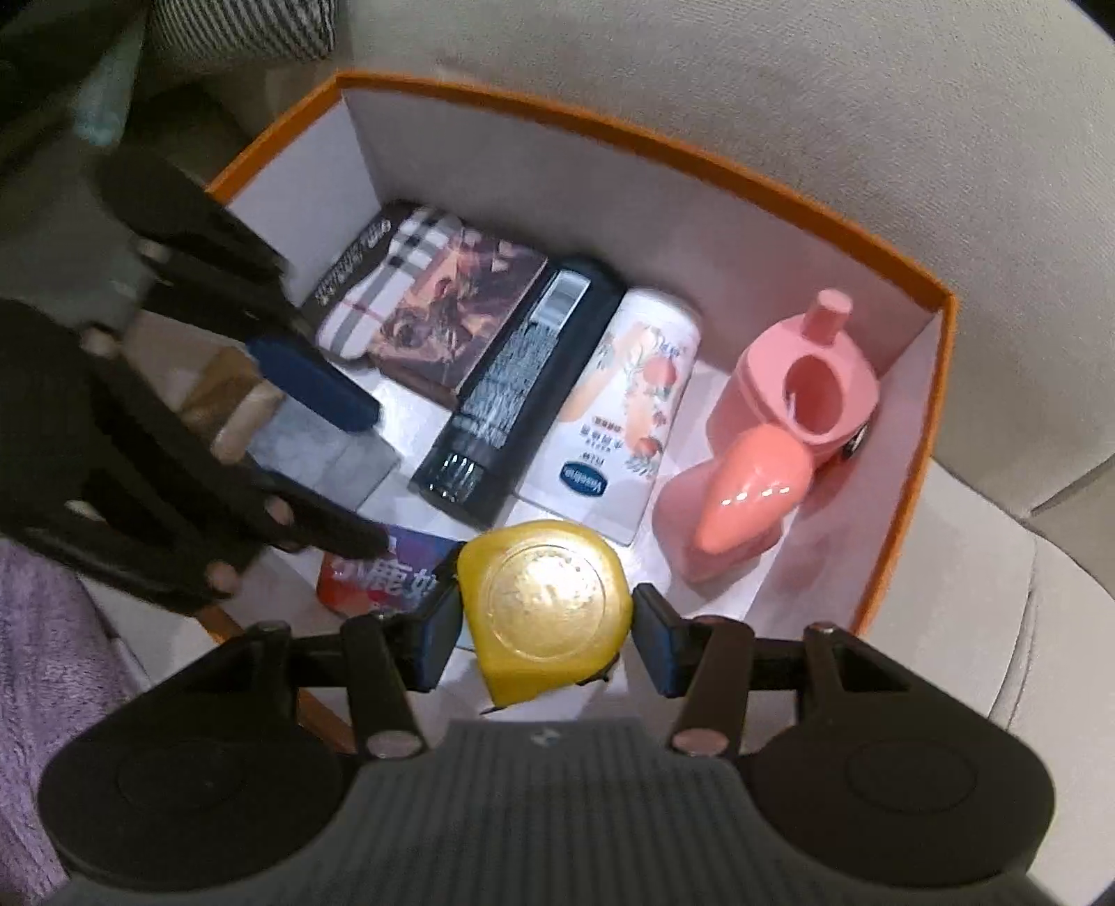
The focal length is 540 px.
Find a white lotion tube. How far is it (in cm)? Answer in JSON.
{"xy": [621, 412], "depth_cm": 23.4}
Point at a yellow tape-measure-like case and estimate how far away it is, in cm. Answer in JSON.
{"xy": [551, 593], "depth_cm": 14.5}
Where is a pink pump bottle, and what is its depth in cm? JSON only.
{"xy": [739, 502], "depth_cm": 14.0}
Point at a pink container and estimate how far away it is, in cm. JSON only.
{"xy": [816, 391], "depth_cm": 18.3}
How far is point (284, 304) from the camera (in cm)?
17.9
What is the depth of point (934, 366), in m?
0.134
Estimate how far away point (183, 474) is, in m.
0.117
